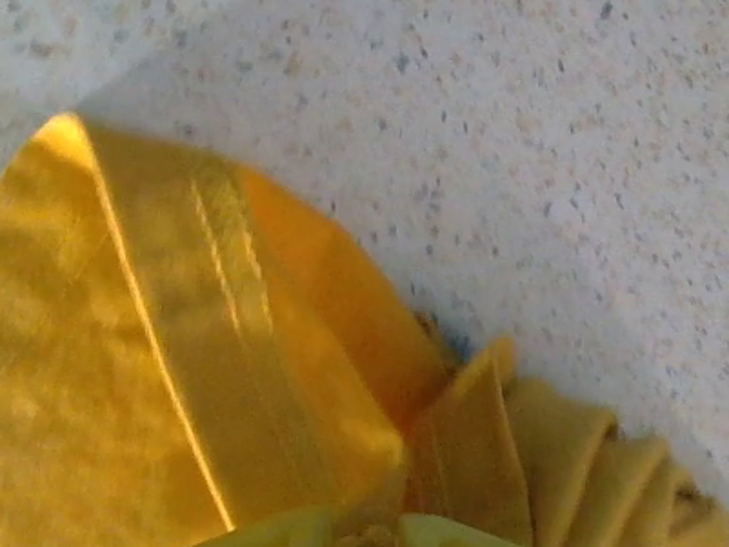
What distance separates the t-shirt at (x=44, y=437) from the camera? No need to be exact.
The t-shirt at (x=44, y=437) appears at a camera distance of 0.13 metres.
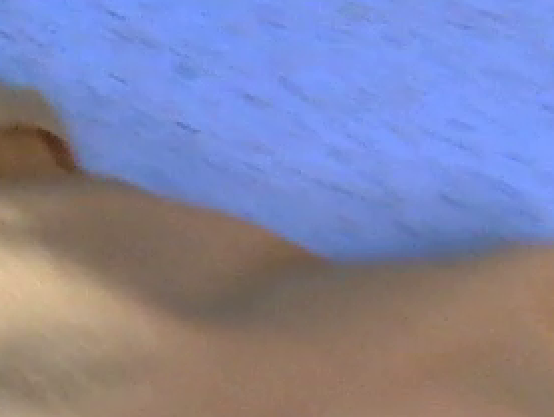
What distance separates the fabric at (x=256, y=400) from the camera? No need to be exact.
The fabric at (x=256, y=400) appears at a camera distance of 0.21 metres.
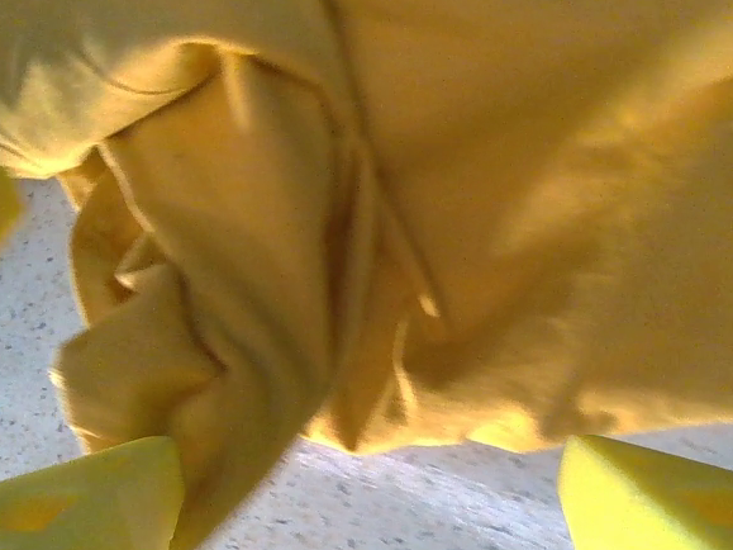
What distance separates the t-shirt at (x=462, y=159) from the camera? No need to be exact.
The t-shirt at (x=462, y=159) appears at a camera distance of 0.19 metres.
